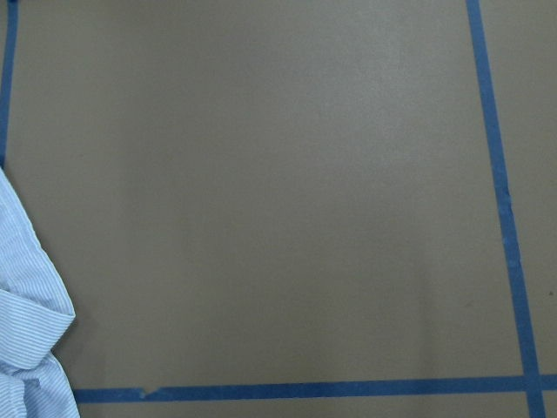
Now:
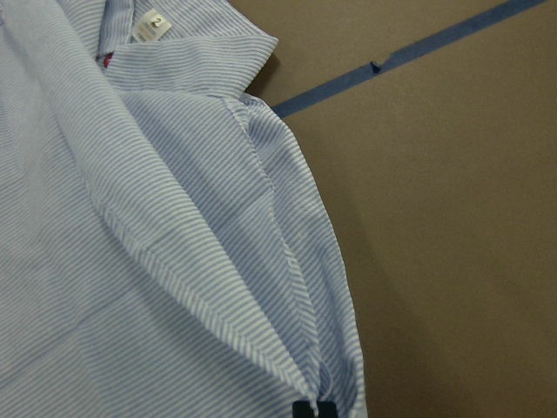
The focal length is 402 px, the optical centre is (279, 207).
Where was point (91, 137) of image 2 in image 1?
out of view
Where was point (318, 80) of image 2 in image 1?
[101, 383]
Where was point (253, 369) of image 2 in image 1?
out of view
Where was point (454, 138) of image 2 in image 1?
out of view
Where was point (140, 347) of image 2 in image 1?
out of view
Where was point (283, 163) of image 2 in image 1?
out of view
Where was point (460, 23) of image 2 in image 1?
[213, 385]
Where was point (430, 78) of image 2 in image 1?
out of view
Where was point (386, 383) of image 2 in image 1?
out of view
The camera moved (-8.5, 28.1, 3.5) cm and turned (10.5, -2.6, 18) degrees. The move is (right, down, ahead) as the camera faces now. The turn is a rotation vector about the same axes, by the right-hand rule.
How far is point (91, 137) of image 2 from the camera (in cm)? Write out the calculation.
Match in image 1: out of view, so can't triangulate
Depth ≈ 19.5 cm
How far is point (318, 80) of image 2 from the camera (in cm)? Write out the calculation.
Match in image 1: (101, 383)
Lens distortion: small
With the camera's turn undone = (101, 383) rotated by (-10.5, 2.6, -18) degrees = (184, 525)
Shift in y = 525 − 80 = 445 px
Pixels from centre = 525 − 207 = 318 px
Depth = (focal length × move down − pixels from centre × move ahead) / shift = (402 × 28.1 − 318 × 3.5) / 445 = (11296.2 − 1113) / 445 = 10183.2 / 445 = 22.9 cm
